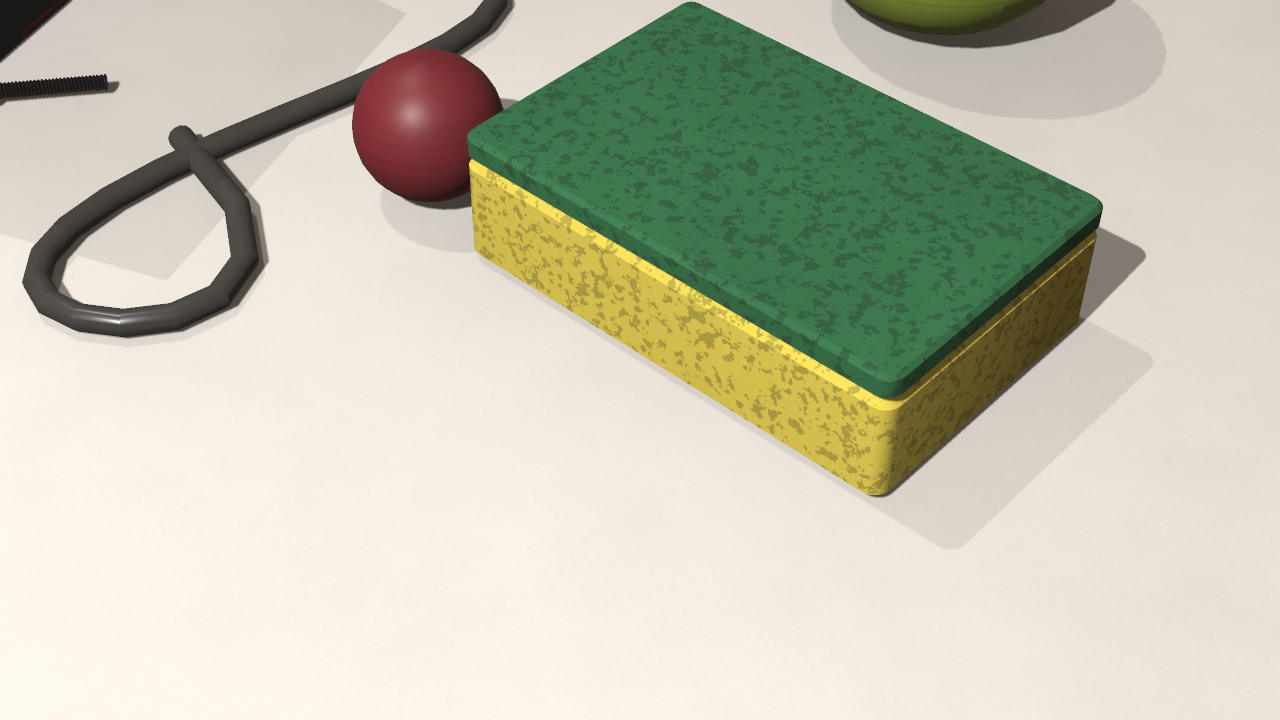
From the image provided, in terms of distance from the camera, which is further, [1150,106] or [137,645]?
[1150,106]

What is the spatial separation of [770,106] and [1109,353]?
8.5 cm

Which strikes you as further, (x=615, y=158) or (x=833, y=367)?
(x=615, y=158)

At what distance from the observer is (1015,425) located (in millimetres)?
366

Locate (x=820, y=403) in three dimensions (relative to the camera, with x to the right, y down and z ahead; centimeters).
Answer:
(3.3, 0.8, 34.5)

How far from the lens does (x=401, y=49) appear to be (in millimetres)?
460

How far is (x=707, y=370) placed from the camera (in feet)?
1.195

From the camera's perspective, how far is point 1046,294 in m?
0.364

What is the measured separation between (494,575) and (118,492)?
0.074 m

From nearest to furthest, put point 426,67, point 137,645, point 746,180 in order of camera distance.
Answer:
point 137,645, point 746,180, point 426,67

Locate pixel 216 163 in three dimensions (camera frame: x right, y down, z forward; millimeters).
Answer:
(-93, -43, 417)

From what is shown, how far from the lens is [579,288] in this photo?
1.247 feet

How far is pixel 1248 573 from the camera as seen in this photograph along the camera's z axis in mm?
339

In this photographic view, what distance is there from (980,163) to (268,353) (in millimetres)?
147

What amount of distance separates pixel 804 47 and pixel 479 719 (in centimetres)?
21.2

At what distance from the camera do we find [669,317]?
364 millimetres

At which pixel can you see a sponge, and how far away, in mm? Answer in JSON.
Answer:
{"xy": [784, 238], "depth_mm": 357}

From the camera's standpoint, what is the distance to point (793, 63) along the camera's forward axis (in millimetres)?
401
